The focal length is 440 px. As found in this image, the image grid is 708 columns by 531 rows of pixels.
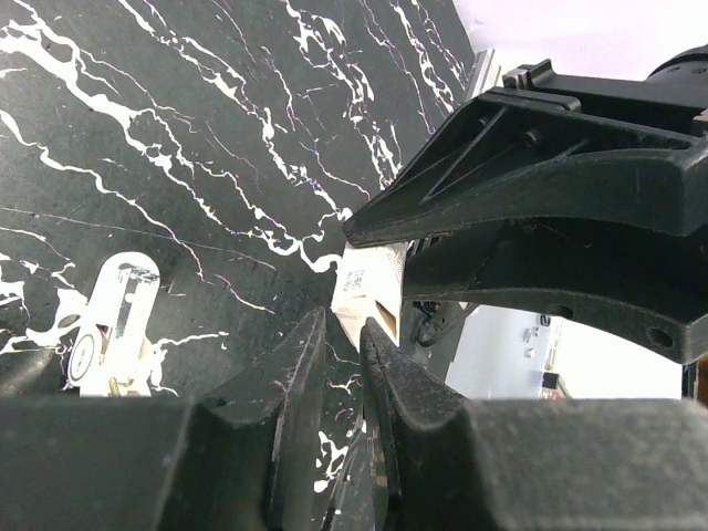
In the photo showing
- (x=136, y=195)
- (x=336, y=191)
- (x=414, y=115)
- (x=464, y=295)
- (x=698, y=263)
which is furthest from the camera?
(x=414, y=115)

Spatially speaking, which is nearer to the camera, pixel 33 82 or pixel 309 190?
pixel 33 82

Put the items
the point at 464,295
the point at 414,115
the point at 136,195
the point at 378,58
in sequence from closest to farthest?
the point at 464,295, the point at 136,195, the point at 378,58, the point at 414,115

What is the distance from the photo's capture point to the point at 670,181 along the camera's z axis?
0.334ft

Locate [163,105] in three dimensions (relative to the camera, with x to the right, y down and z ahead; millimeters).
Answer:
(-99, -88, 233)

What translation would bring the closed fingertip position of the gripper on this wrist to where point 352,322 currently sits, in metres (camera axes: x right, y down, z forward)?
(0.004, 0.001, 0.008)

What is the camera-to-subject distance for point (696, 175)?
0.099 meters

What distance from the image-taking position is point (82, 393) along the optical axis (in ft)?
0.664

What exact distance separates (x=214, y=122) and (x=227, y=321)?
12.0cm

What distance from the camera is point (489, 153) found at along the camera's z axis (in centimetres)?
16.4

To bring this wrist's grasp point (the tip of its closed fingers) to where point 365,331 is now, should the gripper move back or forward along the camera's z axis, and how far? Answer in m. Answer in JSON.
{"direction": "back", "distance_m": 0.027}

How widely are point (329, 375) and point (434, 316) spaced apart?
0.161 metres

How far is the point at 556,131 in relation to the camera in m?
0.140

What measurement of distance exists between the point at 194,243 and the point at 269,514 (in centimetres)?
20.4

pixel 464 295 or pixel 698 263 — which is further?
pixel 464 295

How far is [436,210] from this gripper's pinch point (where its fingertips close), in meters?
0.052

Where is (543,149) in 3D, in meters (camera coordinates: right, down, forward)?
(0.069, -0.041, 0.150)

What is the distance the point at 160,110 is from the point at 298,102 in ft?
0.356

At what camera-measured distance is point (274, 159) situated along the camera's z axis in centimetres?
29.5

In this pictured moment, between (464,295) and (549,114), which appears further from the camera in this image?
(464,295)

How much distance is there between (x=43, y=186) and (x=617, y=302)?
234 mm

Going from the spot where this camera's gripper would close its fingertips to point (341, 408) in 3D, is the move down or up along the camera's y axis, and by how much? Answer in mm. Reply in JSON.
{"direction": "down", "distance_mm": 95}

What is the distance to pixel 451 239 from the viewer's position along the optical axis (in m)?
0.199

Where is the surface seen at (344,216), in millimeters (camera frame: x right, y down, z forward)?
(-1, -42, 353)

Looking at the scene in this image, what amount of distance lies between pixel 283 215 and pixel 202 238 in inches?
2.60

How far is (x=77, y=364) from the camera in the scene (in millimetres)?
201

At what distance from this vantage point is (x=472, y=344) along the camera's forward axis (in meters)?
0.554
